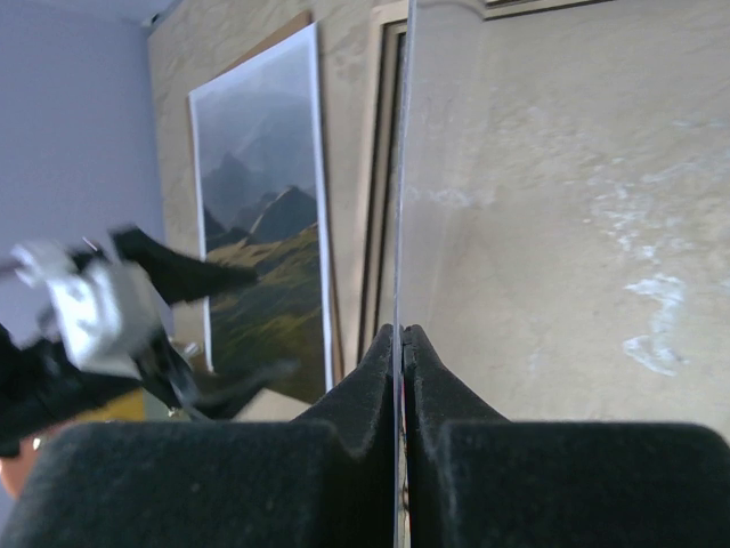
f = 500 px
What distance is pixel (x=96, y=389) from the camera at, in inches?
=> 12.9 inches
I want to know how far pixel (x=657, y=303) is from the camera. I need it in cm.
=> 27.7 centimetres
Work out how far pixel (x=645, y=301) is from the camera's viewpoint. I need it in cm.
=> 28.2 centimetres
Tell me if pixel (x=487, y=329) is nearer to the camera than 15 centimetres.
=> Nope
